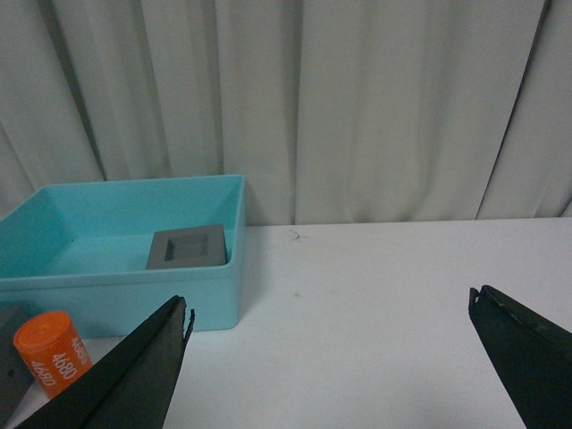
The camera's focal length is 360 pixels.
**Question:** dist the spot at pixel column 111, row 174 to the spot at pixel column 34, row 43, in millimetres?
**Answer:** Approximately 202 millimetres

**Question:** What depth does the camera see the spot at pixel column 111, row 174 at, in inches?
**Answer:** Approximately 22.8 inches

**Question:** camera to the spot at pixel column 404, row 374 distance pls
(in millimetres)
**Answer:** Approximately 372 millimetres

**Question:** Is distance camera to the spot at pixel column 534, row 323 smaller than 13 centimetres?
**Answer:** Yes

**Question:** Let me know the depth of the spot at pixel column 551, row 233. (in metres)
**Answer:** Approximately 0.584 metres

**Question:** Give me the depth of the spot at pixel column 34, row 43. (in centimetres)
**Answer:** Approximately 45.3 centimetres

